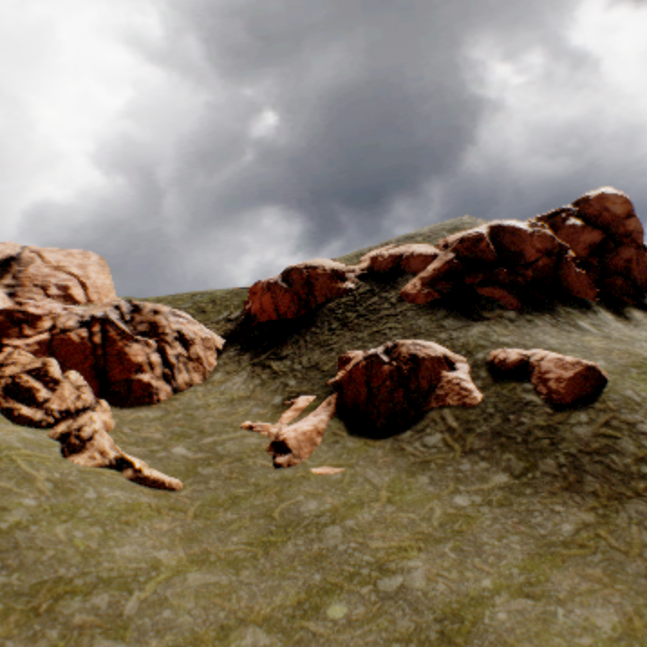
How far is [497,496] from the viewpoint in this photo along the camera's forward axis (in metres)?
20.5

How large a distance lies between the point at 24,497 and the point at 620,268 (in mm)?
38011

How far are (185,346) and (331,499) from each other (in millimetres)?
16744

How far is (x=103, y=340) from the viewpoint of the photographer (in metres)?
32.6

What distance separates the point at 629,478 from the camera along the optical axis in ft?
65.1

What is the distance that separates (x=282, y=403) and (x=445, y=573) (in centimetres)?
1460

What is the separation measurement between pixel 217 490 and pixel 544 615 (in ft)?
41.1

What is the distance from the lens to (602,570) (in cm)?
1656

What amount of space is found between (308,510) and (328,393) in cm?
951

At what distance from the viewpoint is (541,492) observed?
66.4 ft

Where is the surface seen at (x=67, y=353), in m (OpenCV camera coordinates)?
(-13.58, 1.63, 31.86)

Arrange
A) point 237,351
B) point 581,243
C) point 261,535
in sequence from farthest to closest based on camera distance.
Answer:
point 581,243 → point 237,351 → point 261,535

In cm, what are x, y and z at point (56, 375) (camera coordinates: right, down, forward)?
(-1162, 229, 2618)

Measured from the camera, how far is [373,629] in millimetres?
15295

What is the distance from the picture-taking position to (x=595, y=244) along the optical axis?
3979 centimetres

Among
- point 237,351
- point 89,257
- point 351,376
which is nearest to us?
point 351,376

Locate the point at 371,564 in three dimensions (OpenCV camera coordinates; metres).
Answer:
(1.53, 7.45, 17.82)

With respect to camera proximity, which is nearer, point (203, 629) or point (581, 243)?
point (203, 629)

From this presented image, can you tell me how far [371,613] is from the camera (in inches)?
623

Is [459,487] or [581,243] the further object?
[581,243]

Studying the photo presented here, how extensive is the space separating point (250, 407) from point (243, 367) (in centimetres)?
499

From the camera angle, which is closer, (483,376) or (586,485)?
(586,485)

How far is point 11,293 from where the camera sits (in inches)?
2421
